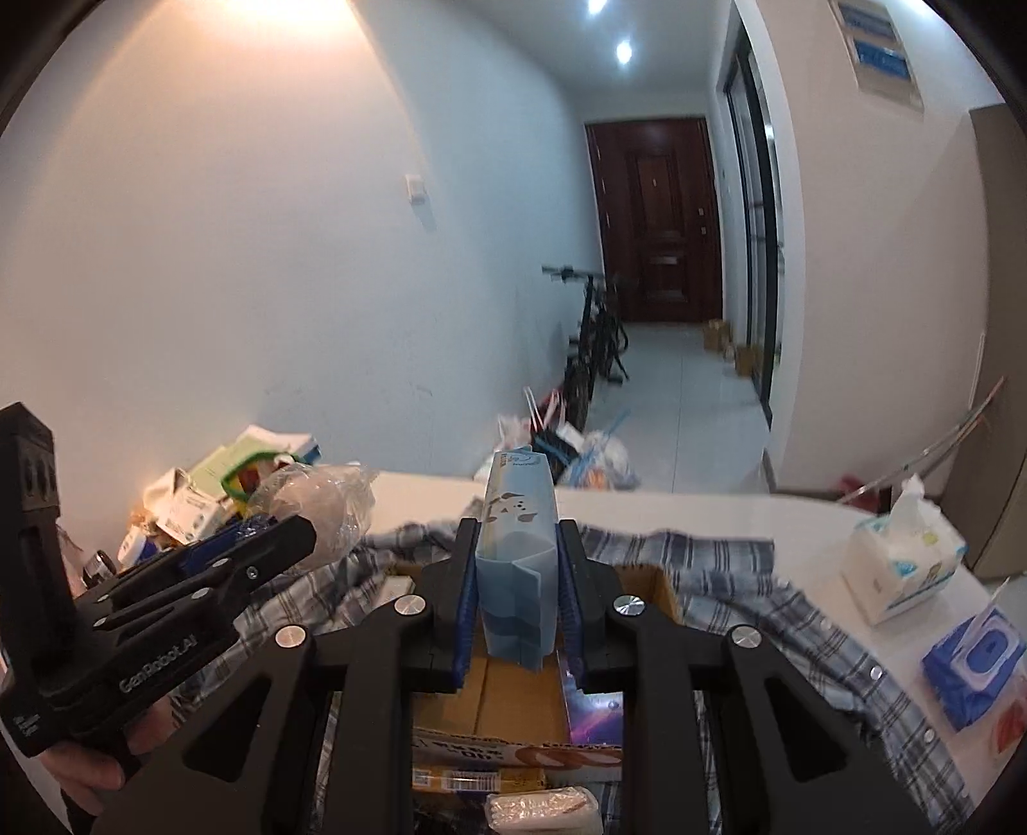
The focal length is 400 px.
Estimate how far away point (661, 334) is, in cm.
356.3
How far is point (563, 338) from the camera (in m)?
2.634
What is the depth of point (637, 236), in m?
3.439
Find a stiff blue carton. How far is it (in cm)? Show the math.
Location: (517, 566)
Endpoints: (476, 559), (557, 558)
Span in pixels = sqrt((557 - 476)^2 + (559 - 558)^2) = 81 px
Actual span ≈ 2.1 cm
Depth = focal length * actual span / span in pixels = 400 * 2.1 / 81 = 10.4 cm
